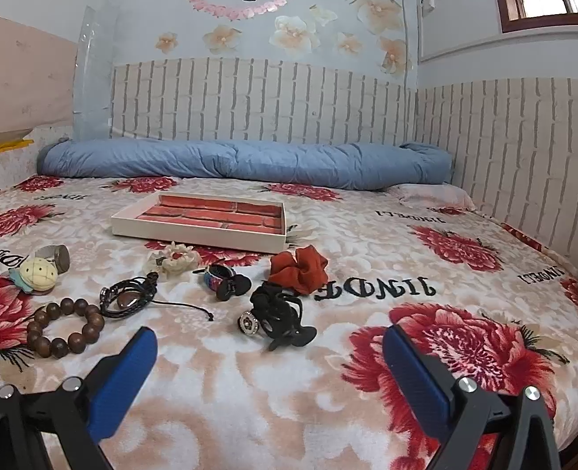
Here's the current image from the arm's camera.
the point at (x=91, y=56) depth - 1.048 m.
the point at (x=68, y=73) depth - 0.952 m.
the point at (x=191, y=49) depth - 1.192 m.
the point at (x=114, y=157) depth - 0.953 m.
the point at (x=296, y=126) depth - 1.440 m.
